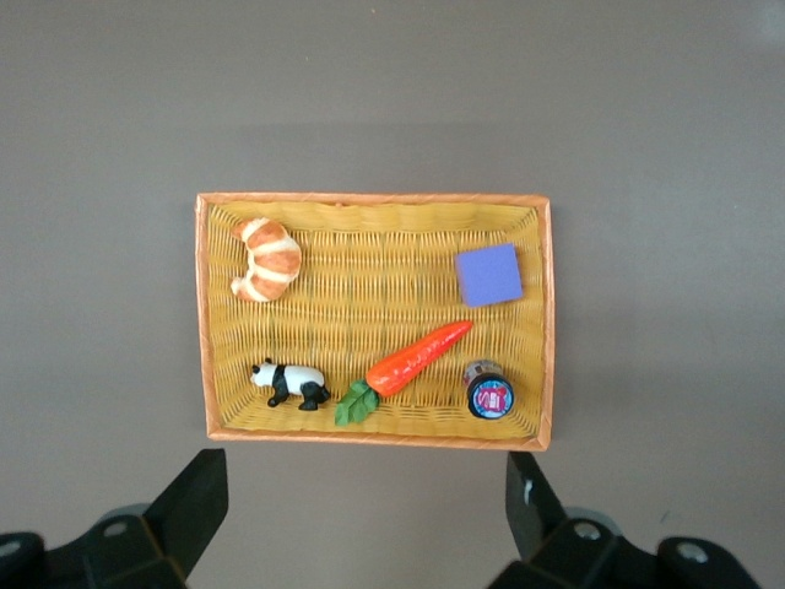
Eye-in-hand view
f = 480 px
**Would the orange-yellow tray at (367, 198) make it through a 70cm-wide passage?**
Yes.

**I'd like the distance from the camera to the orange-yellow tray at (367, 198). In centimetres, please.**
52.3cm.

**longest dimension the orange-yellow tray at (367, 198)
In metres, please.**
0.399m.

